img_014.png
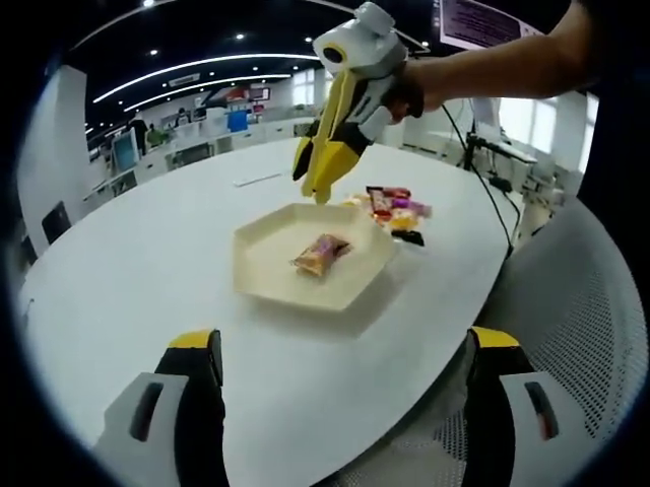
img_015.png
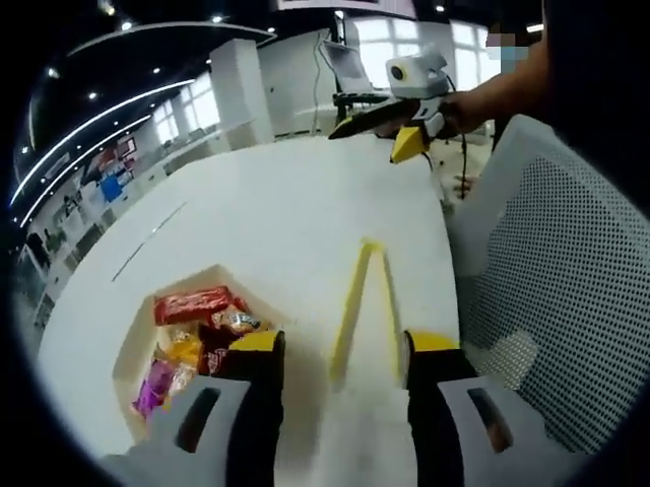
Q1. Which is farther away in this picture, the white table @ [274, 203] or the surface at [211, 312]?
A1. white table @ [274, 203]

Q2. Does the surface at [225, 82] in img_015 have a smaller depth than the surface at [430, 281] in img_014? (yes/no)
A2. no

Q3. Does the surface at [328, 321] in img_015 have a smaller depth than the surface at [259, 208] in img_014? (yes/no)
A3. yes

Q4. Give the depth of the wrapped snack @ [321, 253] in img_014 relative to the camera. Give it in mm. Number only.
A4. 261

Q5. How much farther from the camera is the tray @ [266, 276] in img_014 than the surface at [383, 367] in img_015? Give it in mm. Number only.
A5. 113

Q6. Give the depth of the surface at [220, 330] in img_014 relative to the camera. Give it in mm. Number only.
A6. 189

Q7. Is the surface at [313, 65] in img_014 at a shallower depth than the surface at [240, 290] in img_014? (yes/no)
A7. no

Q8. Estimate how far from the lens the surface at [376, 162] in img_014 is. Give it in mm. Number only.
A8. 703

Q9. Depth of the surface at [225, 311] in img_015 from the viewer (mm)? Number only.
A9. 164

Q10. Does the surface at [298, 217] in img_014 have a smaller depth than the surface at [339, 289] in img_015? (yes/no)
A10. no

